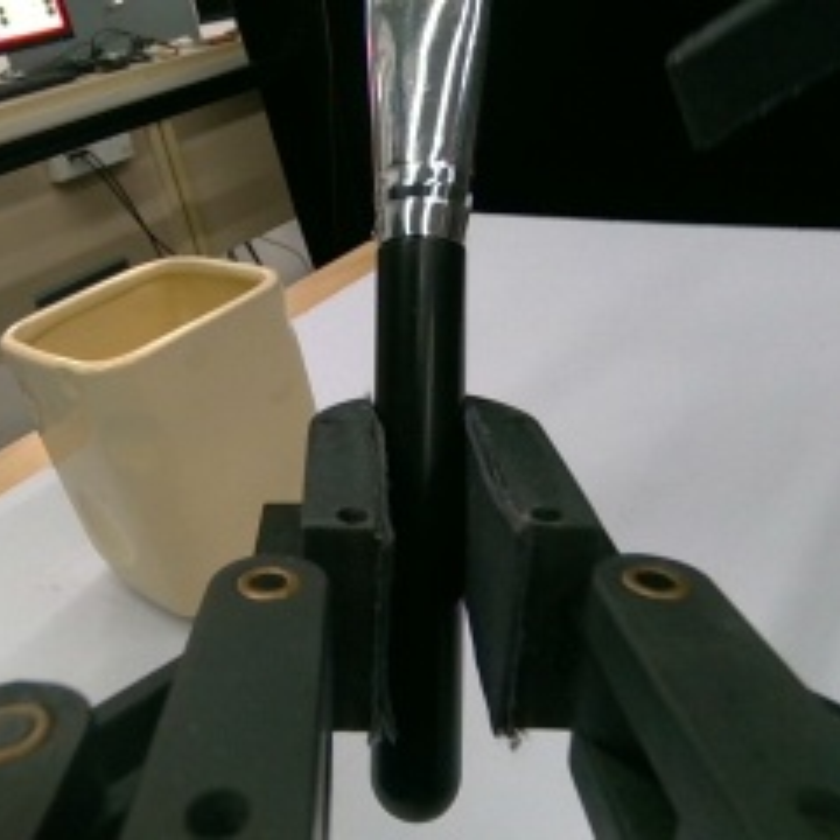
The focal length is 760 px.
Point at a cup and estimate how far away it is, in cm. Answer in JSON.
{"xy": [166, 421], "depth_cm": 23.3}
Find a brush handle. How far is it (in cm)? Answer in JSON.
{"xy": [421, 386], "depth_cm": 8.7}
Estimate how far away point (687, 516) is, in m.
0.274
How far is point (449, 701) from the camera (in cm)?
9.0
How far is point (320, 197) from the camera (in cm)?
147.2
